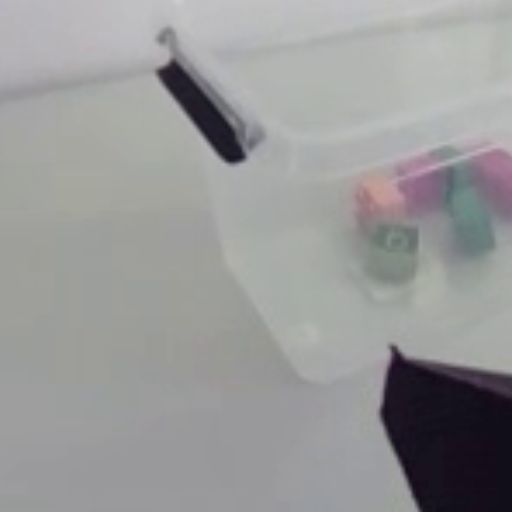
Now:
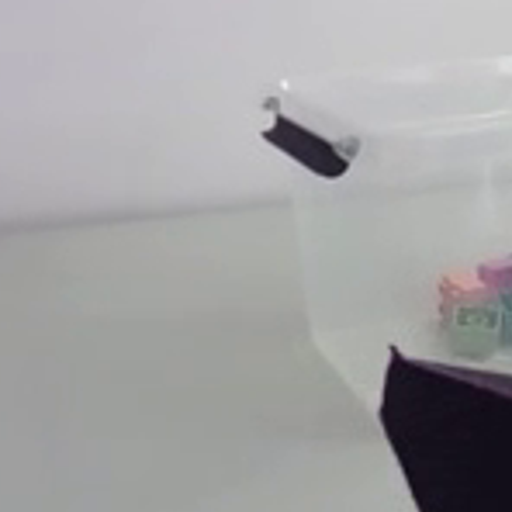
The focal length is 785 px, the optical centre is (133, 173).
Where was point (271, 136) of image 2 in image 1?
[166, 78]
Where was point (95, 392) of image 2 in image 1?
[9, 338]
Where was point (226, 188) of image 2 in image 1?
[123, 55]
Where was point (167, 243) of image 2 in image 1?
[70, 125]
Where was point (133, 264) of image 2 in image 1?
[35, 157]
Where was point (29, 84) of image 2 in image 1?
out of view
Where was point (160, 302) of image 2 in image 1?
[67, 210]
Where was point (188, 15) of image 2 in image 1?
out of view
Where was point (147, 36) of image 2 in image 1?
out of view
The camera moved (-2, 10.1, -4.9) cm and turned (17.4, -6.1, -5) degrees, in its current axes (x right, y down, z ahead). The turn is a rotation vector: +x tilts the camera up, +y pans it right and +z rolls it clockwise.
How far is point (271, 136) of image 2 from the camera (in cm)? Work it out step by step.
Same point in image 1: (166, 78)
Lens distortion: small
With the camera's turn undone = (166, 78) rotated by (-17.4, 6.1, 5) degrees = (249, 326)
Parallax in y = 326 - 136 = 190 px
Pixels from centre = 326 - 173 = 153 px
Depth = (focal length · move down - pixels from centre · move ahead) / parallax = (785 · 10.1 - 153 · (-4.9)) / 190 = (7928.5 - (-749.7)) / 190 = 8678.2 / 190 = 45.7 cm
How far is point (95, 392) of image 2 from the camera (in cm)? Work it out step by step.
Same point in image 1: (9, 338)
Lens distortion: too large to triangulate
Depth ≈ 49.0 cm
